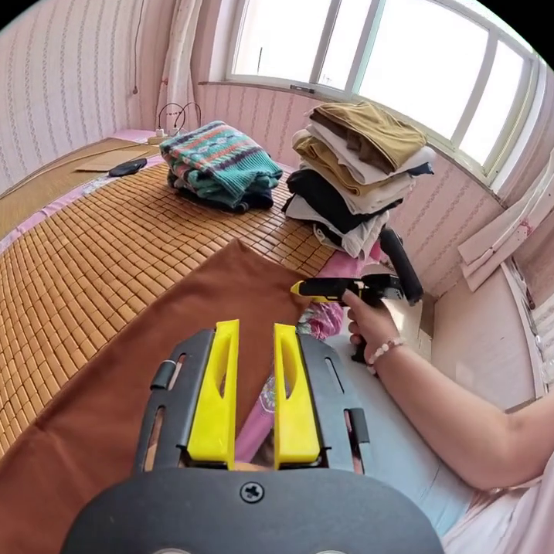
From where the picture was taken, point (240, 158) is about 60 centimeters away.
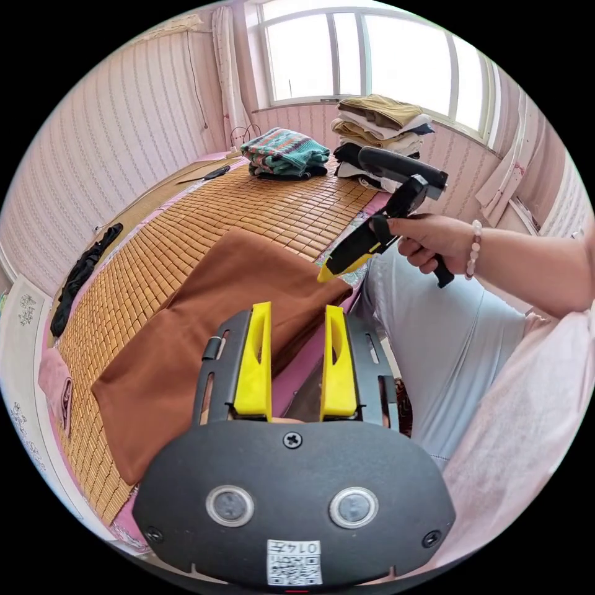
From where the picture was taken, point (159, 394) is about 21 centimeters away.
